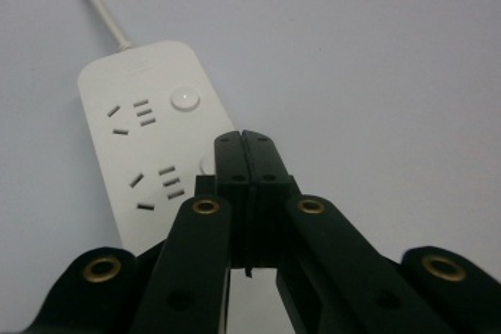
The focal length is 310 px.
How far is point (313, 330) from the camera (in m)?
0.064
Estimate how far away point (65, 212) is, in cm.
16.7
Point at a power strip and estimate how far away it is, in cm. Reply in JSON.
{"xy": [144, 151], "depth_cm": 15.2}
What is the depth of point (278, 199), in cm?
8.2
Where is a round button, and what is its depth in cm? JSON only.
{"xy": [184, 100], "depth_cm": 16.4}
